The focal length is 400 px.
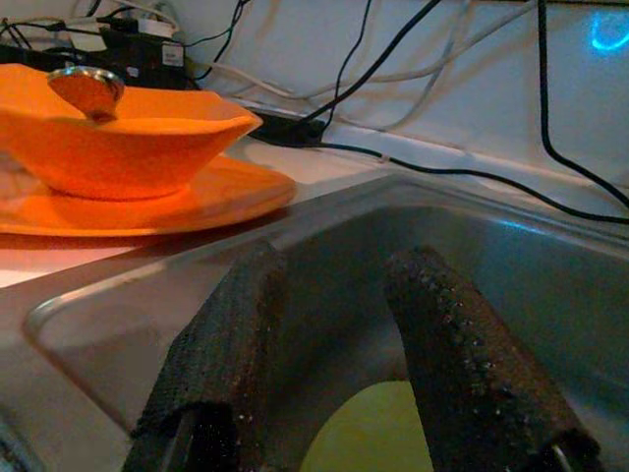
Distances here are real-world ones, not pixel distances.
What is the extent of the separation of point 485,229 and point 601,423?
0.688ft

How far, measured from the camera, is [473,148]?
0.470 meters

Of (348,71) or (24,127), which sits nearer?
(24,127)

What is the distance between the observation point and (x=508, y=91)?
425 mm

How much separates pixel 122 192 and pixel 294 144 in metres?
0.328

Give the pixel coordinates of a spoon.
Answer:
(87, 91)

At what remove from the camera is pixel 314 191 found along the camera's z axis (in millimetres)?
370

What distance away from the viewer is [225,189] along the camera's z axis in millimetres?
291

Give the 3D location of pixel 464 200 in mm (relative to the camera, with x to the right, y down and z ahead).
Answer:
(156, -31, 404)

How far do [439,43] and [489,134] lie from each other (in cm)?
11.8

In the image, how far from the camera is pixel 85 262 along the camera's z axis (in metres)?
0.187

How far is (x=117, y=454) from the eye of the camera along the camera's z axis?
0.101 m

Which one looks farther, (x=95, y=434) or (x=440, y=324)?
(x=95, y=434)

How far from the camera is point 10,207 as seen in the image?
22.1cm

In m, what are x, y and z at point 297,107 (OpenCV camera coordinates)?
(-0.025, -0.179, 0.574)

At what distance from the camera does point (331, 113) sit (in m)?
0.528

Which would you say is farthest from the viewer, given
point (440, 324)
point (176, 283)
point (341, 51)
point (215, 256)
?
point (341, 51)

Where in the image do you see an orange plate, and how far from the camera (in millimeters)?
(147, 203), 248 millimeters

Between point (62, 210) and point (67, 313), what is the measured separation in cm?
10.0
